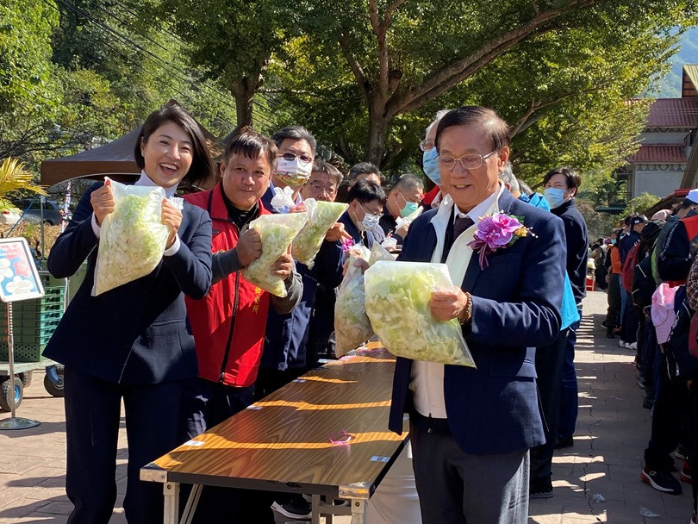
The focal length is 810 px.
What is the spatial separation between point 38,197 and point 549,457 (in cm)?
1415

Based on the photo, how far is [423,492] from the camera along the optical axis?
2.76m

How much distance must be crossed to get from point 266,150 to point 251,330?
0.82 m

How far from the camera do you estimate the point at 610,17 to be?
18.3 meters

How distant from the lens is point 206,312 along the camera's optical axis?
355cm

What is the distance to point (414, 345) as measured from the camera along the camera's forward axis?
2.45m

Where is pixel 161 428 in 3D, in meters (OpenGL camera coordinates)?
(-0.73, -0.65, -3.15)

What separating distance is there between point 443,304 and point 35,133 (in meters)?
24.0

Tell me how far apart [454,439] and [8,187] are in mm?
6442

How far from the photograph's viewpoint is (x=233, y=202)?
377cm

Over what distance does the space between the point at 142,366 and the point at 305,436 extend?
713 mm

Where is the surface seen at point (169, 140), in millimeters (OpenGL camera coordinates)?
(-712, 479, -3202)

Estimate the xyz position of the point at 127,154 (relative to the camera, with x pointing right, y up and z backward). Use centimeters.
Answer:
(-297, 143, -1079)

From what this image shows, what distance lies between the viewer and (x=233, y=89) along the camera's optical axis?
61.9ft

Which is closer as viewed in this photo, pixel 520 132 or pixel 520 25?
pixel 520 25

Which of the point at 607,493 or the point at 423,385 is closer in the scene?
the point at 423,385

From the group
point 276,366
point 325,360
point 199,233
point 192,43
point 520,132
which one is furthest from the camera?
point 520,132

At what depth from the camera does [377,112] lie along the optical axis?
20027 millimetres

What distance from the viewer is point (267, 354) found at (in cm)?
439

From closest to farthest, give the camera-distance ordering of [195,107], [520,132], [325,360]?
[325,360] < [520,132] < [195,107]

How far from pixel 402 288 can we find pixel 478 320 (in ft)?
0.81

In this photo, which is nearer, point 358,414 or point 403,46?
point 358,414

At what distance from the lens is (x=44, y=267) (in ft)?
33.0
